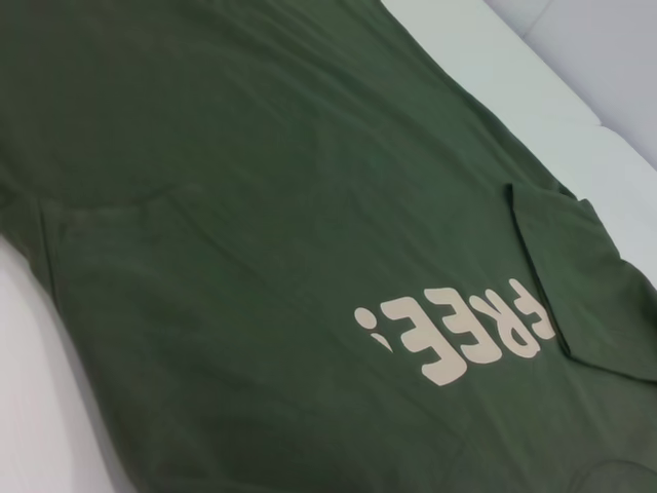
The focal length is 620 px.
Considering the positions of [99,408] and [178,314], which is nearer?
[99,408]

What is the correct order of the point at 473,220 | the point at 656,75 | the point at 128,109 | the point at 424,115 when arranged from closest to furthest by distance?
the point at 128,109
the point at 473,220
the point at 424,115
the point at 656,75

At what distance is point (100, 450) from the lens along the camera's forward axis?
0.697 ft

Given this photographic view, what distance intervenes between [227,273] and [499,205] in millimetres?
280

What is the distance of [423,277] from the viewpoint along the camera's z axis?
0.378 metres

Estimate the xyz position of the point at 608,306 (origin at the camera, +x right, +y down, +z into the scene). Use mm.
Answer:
(213, 42, 470)

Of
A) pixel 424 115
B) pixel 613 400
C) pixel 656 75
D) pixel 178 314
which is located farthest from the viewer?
pixel 656 75

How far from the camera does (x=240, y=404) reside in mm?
248

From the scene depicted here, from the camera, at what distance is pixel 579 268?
19.25 inches

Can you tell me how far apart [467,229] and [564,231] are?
0.111 metres

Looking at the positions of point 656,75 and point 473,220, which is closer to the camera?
point 473,220

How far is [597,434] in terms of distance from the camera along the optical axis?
1.180 feet

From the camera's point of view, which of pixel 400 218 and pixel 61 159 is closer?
pixel 61 159

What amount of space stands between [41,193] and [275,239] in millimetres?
115

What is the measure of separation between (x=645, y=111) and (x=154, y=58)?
726 mm

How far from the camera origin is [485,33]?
87.6 centimetres

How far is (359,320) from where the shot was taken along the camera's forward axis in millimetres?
320

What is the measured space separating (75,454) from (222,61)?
0.304 meters

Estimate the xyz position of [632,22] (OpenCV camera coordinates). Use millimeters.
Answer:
(428, -315, 869)

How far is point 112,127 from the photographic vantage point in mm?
327

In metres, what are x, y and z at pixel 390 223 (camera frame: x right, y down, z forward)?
(0.044, -0.017, 0.401)

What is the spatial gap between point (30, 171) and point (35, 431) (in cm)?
12.2

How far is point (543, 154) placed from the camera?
2.145 ft
